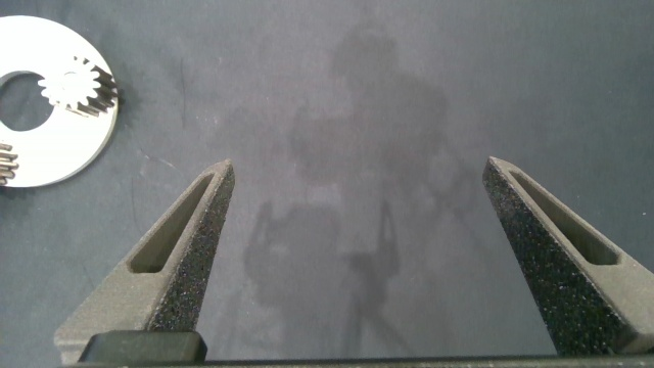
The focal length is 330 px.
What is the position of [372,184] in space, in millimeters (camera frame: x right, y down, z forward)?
(36, 0, 292)

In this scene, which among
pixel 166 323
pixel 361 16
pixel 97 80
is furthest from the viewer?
pixel 361 16

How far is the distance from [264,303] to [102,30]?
27.0 centimetres

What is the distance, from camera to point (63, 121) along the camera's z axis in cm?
26.7

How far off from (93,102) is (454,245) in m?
0.321

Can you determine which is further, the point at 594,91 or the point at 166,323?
the point at 594,91

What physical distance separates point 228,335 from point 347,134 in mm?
198

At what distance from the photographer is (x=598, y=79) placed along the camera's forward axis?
316 millimetres

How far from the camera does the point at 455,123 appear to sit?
30.1 cm

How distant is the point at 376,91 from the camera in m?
0.297

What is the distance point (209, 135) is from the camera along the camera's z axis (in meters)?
0.283

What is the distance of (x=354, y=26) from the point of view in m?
0.300

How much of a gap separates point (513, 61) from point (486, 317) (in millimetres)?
236

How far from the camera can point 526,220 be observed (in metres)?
0.097

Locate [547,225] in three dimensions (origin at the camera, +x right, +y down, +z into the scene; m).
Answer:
(0.058, 0.011, 0.088)

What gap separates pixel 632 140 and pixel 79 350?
16.73 inches

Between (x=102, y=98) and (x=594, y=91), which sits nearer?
(x=102, y=98)

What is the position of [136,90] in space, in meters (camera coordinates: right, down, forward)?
(-0.166, -0.080, 0.280)

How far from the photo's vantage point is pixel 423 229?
11.54 inches

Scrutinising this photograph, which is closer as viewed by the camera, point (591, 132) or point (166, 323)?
point (166, 323)

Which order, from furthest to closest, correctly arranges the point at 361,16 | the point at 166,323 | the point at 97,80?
1. the point at 361,16
2. the point at 97,80
3. the point at 166,323

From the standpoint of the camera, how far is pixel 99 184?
0.898ft

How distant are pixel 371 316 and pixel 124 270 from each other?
243mm
